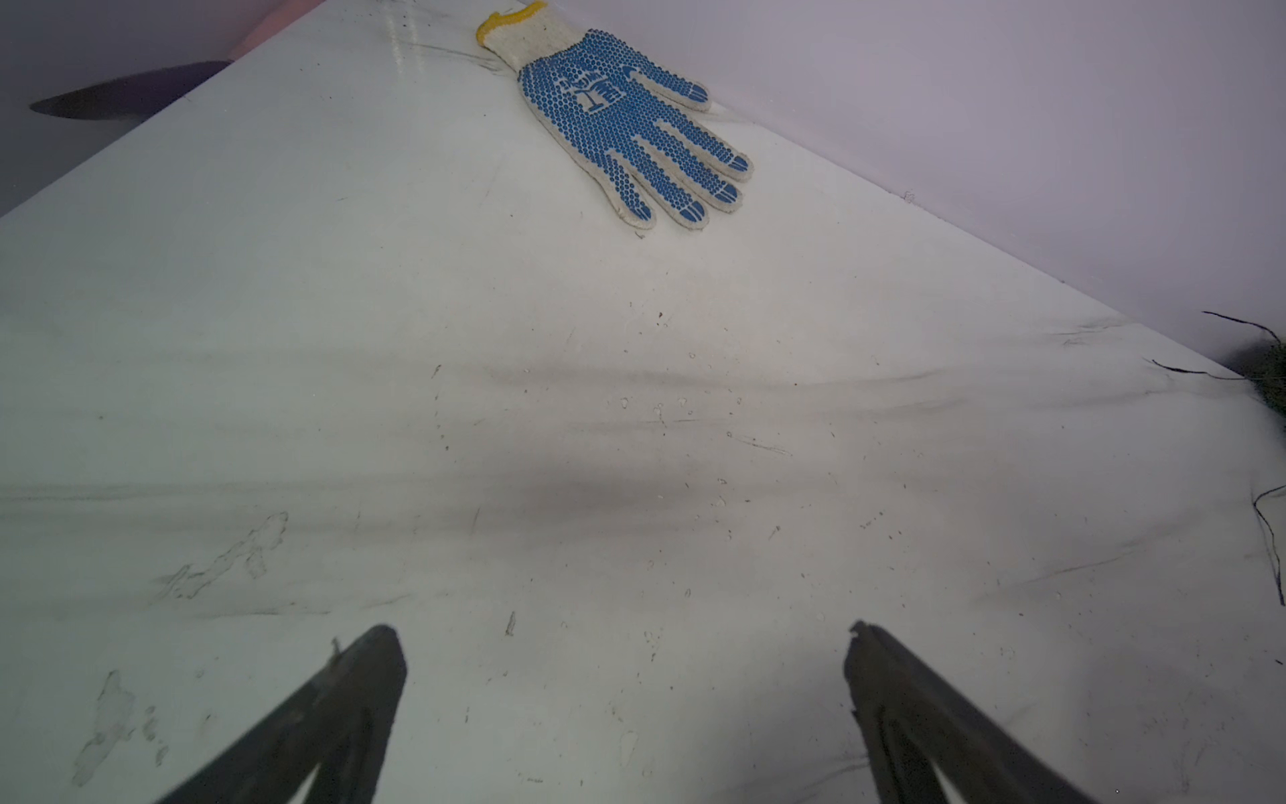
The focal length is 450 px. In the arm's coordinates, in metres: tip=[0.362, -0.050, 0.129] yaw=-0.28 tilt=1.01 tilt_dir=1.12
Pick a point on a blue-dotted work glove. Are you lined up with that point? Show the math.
Blue-dotted work glove: pixel (596, 90)
Spot straight below the gripper: (566, 660)
Error right in the image: about -0.005 m (measured in the arm's xy plane; from this camera angle, the point appears right of the landing spot)
Error up in the image: about 0.352 m
Image right, in the arm's axes = (cos(yaw), sin(yaw)) = (cos(-0.28), sin(-0.28)) = (0.961, -0.276)
Image up, in the arm's axes = (-sin(yaw), cos(yaw)) = (0.276, 0.961)
Move = error right * image right + error up * image up = -0.005 * (0.961, -0.276) + 0.352 * (0.276, 0.961) = (0.092, 0.340) m
Goal = tip + move = (0.362, -0.050) + (0.092, 0.340) = (0.454, 0.290) m
Distance to move = sqrt(0.092^2 + 0.340^2) = 0.352 m
Lined up (within 0.02 m)? 0.352 >= 0.02, so no
